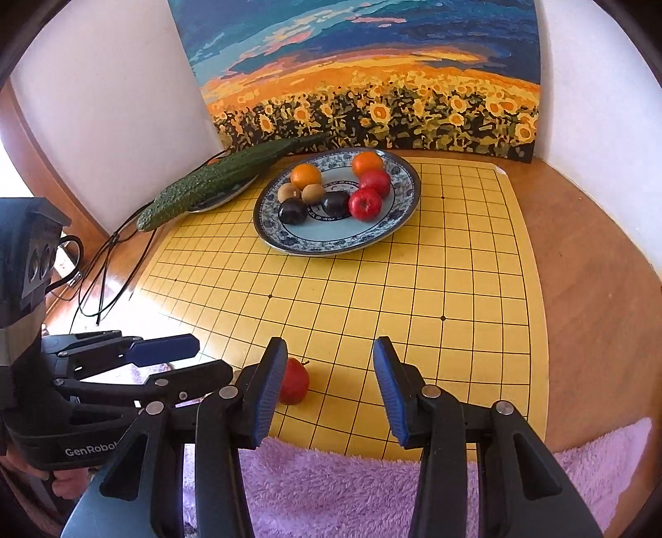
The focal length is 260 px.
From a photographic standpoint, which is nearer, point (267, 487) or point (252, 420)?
point (252, 420)

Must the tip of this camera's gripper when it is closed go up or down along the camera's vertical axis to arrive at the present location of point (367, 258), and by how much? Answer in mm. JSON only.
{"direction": "up", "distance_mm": 53}

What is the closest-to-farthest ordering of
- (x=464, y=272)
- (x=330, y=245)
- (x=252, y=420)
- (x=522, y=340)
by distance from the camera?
(x=252, y=420)
(x=522, y=340)
(x=464, y=272)
(x=330, y=245)

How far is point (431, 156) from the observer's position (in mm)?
291

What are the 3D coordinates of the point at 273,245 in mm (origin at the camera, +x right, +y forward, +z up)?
(-53, 223, 29)

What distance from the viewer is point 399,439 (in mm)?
66

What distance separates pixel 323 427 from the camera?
5.76 inches

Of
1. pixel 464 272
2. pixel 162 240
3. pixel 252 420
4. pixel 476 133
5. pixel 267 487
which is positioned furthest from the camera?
pixel 162 240

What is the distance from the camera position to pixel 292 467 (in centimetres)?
11.7

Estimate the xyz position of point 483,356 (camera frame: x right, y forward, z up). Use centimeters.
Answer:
(10.3, 14.6, -5.4)

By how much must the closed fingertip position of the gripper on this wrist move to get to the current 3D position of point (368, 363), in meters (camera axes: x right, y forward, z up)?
(0.023, 0.036, -0.022)

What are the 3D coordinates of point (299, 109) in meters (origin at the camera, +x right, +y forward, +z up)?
(-0.046, 0.300, 0.238)

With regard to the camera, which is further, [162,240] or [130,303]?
[162,240]

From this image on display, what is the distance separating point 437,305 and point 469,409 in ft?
0.376

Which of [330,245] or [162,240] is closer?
[330,245]

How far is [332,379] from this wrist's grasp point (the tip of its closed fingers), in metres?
0.048

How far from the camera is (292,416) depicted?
0.155 m

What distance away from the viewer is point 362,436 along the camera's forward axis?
0.137 metres

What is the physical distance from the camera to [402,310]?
0.594 ft

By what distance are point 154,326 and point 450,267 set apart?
12.06 inches

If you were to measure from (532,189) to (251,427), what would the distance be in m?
0.343

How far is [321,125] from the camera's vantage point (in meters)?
0.315

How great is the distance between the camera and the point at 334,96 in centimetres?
27.4

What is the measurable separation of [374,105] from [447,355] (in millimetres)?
300

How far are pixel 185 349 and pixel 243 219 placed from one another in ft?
0.605

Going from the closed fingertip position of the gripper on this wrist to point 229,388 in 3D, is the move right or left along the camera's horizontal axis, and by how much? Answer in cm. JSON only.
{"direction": "left", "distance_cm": 3.6}

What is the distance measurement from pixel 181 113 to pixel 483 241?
0.524 m
